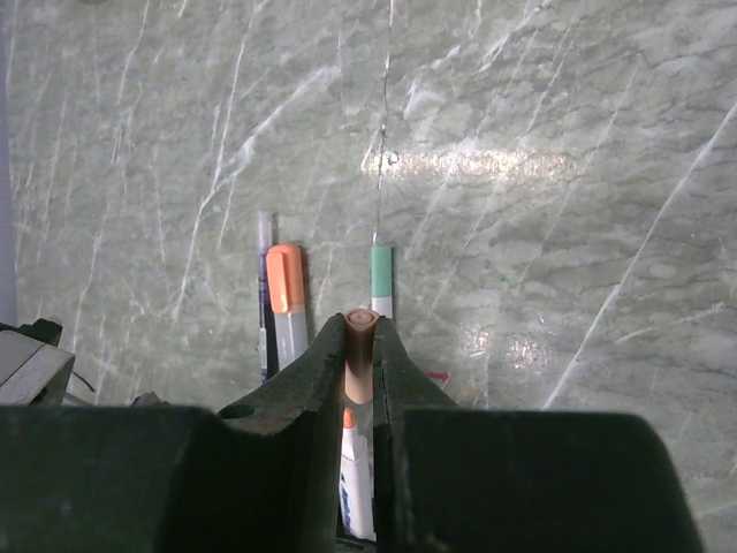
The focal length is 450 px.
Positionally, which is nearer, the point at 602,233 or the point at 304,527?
the point at 304,527

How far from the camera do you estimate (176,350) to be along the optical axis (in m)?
0.392

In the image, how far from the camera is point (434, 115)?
25.3 centimetres

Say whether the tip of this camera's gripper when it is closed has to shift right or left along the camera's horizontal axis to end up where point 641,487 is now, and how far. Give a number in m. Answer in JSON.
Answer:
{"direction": "right", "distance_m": 0.024}

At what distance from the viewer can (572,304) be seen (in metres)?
0.225

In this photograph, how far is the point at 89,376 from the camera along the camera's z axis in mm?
474

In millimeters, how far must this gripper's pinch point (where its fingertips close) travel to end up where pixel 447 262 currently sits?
119

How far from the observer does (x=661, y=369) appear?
20.7cm

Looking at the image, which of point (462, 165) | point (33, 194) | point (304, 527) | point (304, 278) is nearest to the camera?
point (304, 527)

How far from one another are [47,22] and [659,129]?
1.827 feet

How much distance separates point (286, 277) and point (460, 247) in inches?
4.60

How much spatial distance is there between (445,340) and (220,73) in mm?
255

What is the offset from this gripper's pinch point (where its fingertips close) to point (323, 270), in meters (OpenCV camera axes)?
(-0.031, -0.021, 0.153)

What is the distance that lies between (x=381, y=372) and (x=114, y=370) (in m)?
0.443

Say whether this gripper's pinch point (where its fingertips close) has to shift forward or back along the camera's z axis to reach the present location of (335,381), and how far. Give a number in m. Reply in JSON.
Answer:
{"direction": "back", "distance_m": 0.057}

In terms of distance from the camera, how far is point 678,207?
19.9 cm

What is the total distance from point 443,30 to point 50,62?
436 millimetres

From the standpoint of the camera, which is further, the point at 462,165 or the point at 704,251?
the point at 462,165

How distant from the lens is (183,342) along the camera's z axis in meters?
0.386

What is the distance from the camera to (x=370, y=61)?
0.271 meters

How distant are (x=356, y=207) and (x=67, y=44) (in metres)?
0.376

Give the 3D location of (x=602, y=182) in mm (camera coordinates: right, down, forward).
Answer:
(107, -44, 213)

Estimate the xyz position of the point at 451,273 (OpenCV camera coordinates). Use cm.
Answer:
(4.2, 0.0, 25.6)

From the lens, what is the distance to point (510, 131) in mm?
233

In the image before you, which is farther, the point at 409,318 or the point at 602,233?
the point at 409,318

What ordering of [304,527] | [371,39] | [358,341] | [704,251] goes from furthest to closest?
[371,39]
[704,251]
[358,341]
[304,527]

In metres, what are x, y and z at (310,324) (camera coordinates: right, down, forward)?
(-0.046, 0.034, 0.312)
